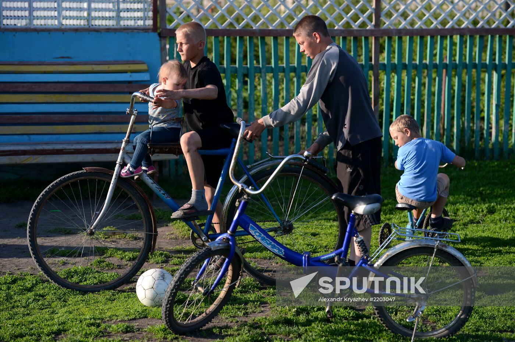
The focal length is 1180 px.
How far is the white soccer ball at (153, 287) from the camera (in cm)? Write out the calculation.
Edge pixels: (154, 268), (154, 306)
True span ≈ 25.9 cm
Span in the image = 306 − 268 = 38 px
Distance from the camera = focal length × true span ÷ span in the image = 1180 × 25.9 ÷ 38 = 804.3 cm
